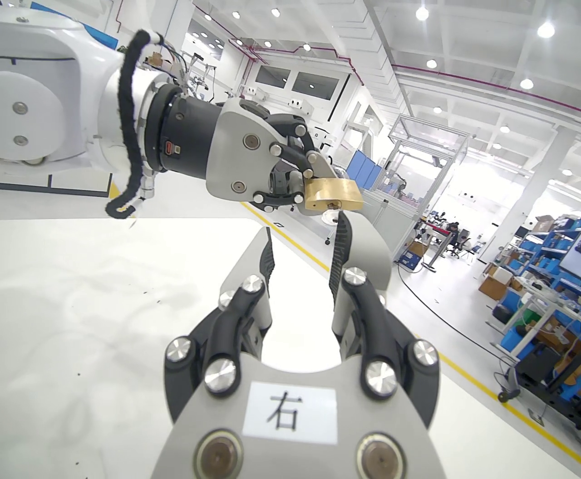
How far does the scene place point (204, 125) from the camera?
0.17 meters

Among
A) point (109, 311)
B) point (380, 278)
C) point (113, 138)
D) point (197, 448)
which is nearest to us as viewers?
point (197, 448)

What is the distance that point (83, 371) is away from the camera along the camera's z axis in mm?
197

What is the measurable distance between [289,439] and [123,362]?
0.886 feet

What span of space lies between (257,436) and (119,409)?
0.24 m

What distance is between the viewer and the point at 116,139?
0.532 feet

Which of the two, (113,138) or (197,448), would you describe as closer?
(197,448)

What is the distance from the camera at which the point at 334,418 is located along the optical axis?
56 mm

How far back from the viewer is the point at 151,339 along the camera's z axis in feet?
0.85

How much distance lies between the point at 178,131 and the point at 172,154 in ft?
0.06

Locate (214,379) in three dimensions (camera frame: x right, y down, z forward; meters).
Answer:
(-0.023, 0.047, 0.063)

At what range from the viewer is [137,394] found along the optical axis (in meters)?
0.20

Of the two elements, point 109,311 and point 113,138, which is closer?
point 113,138

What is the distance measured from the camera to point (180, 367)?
0.07 m

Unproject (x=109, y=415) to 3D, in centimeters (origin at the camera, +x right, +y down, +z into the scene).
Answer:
(-16.8, 17.8, 17.7)

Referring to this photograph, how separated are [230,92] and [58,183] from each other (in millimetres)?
6255

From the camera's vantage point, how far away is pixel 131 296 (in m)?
0.30
